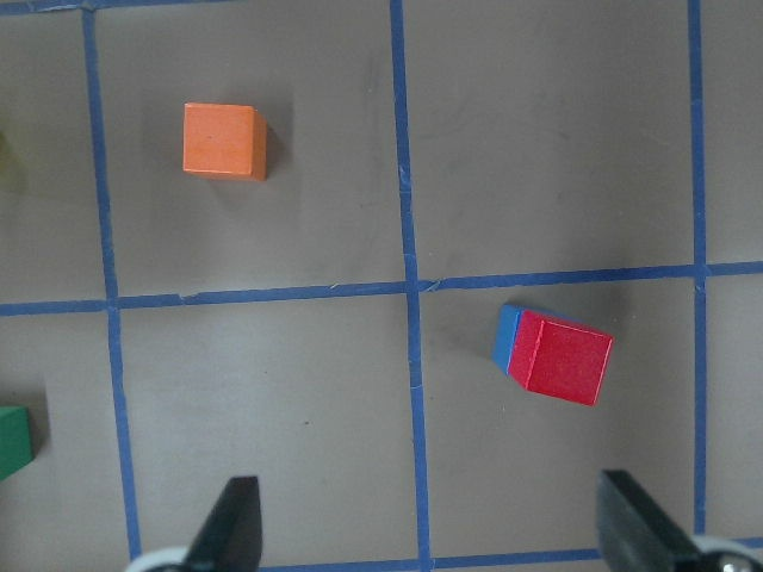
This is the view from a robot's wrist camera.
(1) How far should the hand move laterally to line up with the red block at pixel column 560, row 356?
A. right: 10.3 centimeters
B. left: 10.3 centimeters
Solution: A
(2) Would a 10 centimeters advance of the TCP along its approach vector fall short of the red block at pixel column 560, row 356?
A. No
B. Yes
Solution: B
